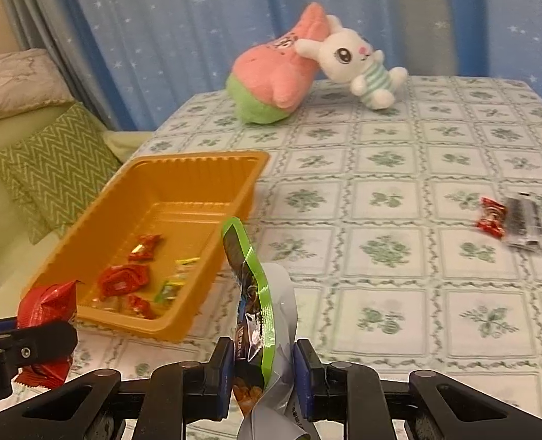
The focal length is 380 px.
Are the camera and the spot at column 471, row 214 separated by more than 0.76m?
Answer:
no
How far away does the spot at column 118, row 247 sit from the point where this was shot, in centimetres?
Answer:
approx. 48.3cm
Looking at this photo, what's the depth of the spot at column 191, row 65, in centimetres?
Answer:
approx. 114.8cm
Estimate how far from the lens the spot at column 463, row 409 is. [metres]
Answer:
approx. 0.071m
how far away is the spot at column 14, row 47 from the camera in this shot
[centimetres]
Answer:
approx. 134.4cm
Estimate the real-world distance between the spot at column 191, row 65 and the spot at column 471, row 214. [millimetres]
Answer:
approx. 1012mm
